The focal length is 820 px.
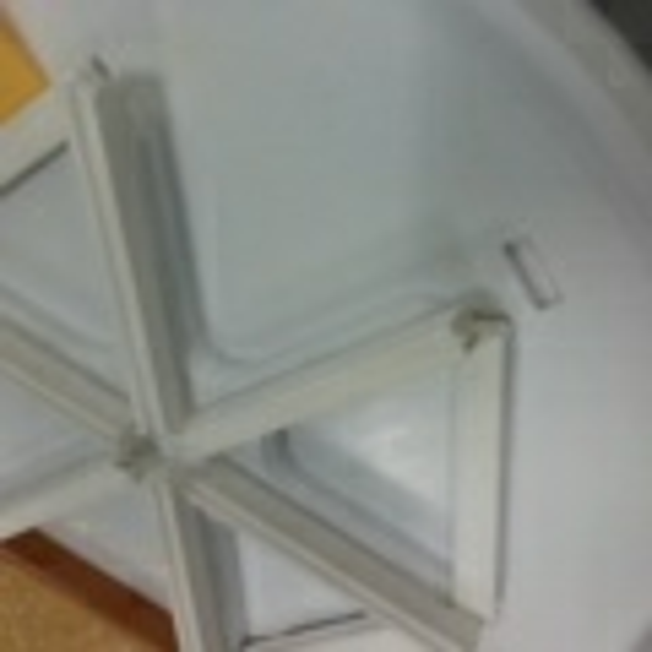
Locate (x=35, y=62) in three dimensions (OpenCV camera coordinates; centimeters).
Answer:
(-7.0, -6.4, 18.4)

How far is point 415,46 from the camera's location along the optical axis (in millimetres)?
153

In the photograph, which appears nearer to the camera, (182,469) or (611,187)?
(611,187)

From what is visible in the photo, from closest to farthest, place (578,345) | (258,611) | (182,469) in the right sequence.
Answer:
(578,345), (182,469), (258,611)

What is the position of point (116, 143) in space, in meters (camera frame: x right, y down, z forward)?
(-0.049, -0.043, 0.173)

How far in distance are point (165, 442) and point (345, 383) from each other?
56mm

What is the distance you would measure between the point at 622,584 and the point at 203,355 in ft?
0.379

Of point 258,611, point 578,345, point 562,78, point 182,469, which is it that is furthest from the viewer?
point 258,611

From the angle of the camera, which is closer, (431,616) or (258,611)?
(431,616)

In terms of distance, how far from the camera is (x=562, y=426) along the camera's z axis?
185 millimetres

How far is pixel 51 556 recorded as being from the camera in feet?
0.854

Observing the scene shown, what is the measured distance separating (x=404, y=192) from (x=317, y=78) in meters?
0.028

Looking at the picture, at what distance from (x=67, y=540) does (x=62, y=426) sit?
46mm

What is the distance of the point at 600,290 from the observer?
0.166 meters

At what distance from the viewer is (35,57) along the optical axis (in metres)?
0.184

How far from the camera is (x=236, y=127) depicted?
0.576 feet

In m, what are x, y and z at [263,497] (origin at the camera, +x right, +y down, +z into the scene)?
(-0.023, 0.037, 0.209)

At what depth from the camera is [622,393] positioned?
6.92 inches

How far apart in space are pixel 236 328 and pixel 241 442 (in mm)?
28

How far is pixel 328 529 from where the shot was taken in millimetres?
210

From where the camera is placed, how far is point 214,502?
8.11 inches
